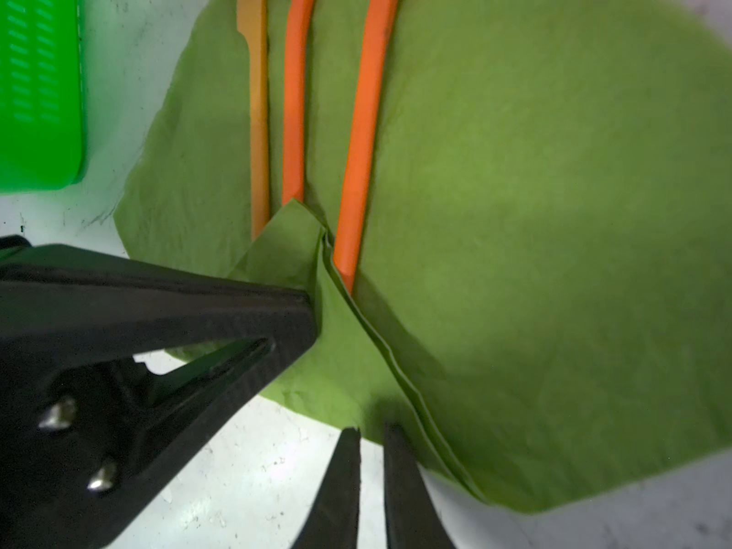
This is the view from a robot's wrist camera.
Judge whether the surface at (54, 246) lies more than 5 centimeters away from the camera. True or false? true
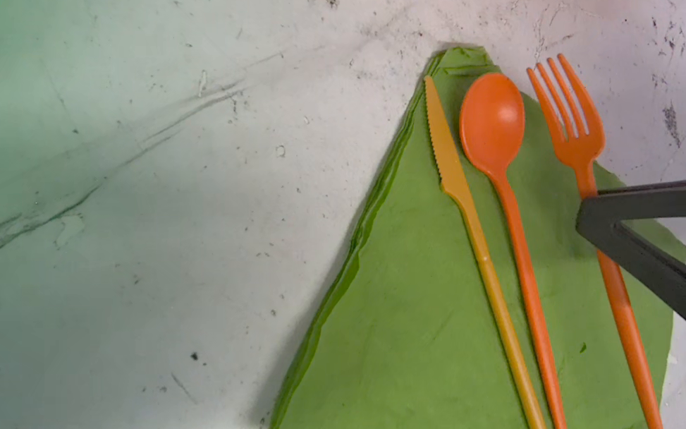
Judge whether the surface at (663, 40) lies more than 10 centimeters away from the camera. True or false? true
